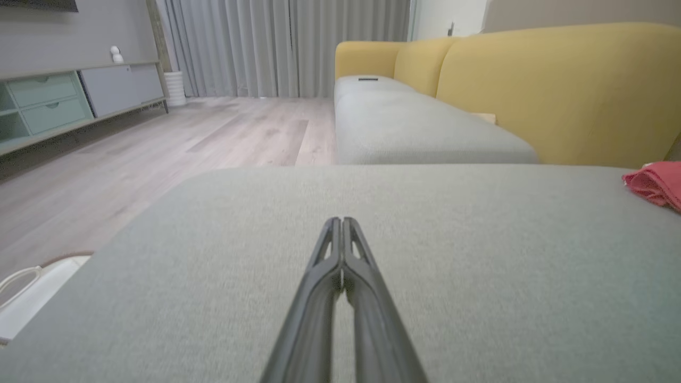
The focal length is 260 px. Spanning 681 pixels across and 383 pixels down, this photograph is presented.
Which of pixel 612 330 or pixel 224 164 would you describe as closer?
pixel 612 330

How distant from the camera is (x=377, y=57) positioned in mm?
2673

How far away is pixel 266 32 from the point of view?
333.5cm

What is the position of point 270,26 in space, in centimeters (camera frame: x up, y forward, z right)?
(228.4, 330.4, -90.6)

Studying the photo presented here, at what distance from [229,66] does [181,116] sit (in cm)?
135.1

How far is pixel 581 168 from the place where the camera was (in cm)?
51.1

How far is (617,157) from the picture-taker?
0.672 m

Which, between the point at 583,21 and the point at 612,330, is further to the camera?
the point at 583,21

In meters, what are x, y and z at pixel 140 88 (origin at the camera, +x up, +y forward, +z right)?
(1.028, 2.260, -1.788)

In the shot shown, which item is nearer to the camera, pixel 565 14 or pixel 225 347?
pixel 225 347

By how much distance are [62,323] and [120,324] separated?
6.3 centimetres

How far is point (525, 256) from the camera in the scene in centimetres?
27.3

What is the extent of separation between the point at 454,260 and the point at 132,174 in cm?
167.2

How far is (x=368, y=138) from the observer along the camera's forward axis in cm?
78.1

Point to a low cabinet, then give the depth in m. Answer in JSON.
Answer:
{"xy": [53, 106], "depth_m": 1.496}

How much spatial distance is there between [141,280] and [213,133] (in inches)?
80.49

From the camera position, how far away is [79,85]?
65.38 inches

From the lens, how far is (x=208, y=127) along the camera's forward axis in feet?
7.234
